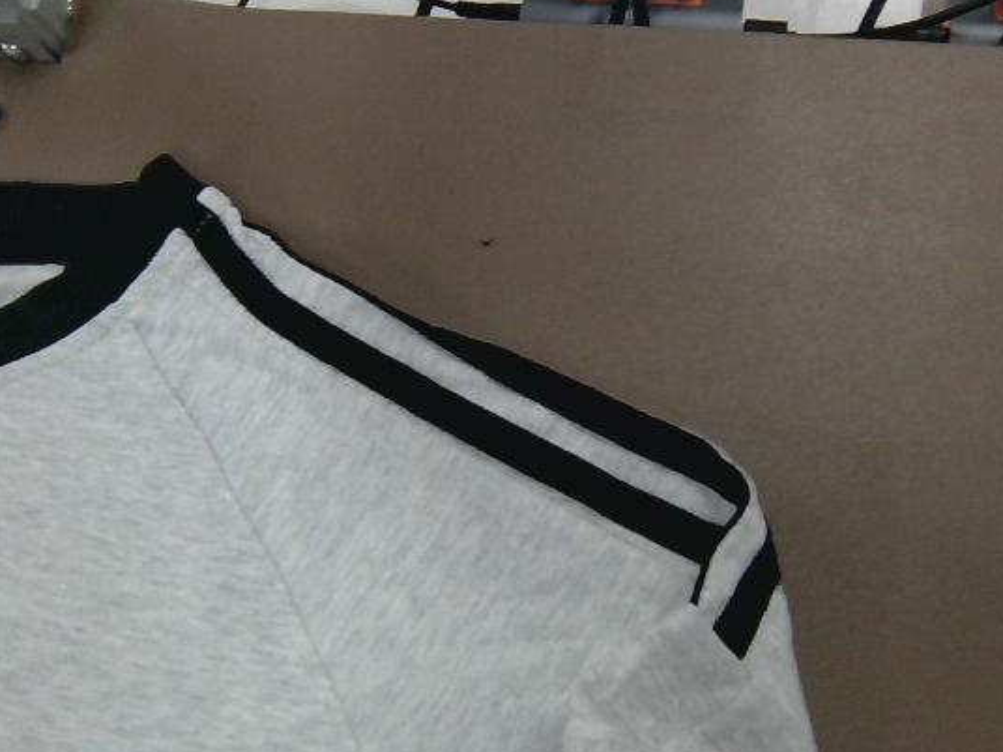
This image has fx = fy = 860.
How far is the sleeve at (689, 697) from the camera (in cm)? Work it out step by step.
Physical size ≈ 5.5 cm
Endpoints: (568, 722), (795, 676)
Size in pixels = √((795 - 568)² + (722 - 676)²) = 232 px
Distance = focal length · physical size / size in pixels = 860 · 5.5 / 232 = 20.4 cm
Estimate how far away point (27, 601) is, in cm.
25.3
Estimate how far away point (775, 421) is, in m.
0.24
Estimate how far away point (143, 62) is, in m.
0.30
